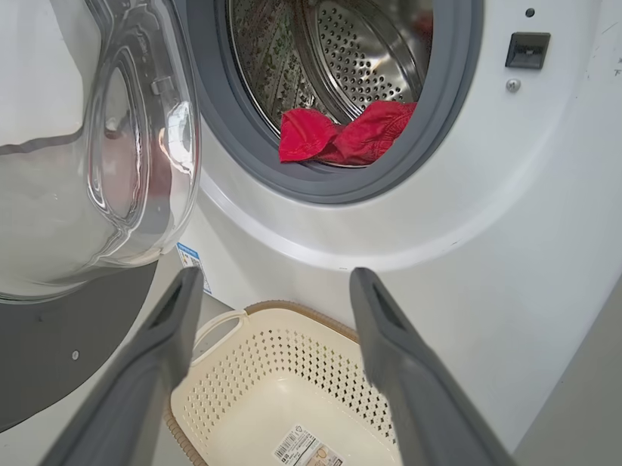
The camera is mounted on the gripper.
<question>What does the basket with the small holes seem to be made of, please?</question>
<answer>It seems to be made of plastic.</answer>
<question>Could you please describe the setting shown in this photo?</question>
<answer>It looks like a laundry area, in front of an open front-loading washing machine.</answer>
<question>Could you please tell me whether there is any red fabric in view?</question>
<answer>Yes, there is.</answer>
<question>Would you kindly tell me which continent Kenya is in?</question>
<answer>Africa</answer>
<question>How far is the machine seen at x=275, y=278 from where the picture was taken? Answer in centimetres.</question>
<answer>53 centimeters.</answer>
